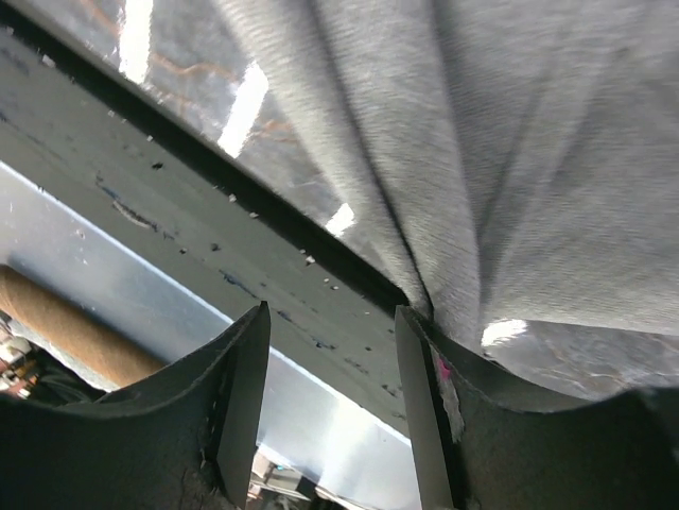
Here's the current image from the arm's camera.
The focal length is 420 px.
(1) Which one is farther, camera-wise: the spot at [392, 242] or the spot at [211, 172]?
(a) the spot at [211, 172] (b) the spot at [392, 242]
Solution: (a)
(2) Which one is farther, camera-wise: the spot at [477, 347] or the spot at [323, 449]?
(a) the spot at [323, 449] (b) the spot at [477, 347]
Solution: (a)
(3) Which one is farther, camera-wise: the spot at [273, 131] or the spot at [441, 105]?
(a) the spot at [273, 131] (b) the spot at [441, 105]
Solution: (a)
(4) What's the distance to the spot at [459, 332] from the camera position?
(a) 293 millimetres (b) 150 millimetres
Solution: (b)
